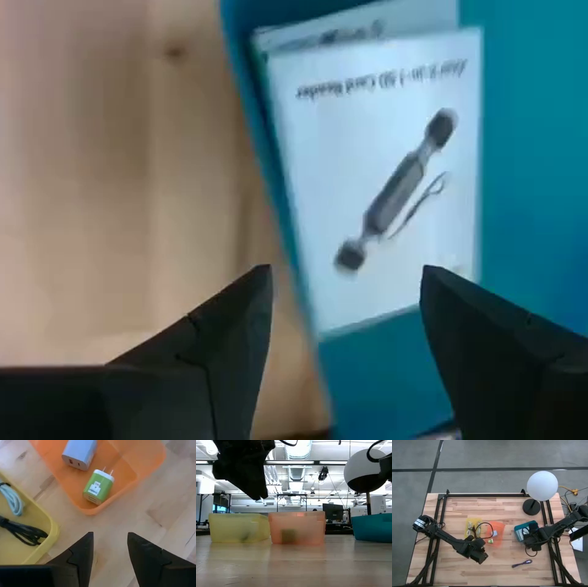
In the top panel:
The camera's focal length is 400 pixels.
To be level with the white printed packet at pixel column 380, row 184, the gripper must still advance 7 cm.
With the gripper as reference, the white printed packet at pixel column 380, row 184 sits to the right.
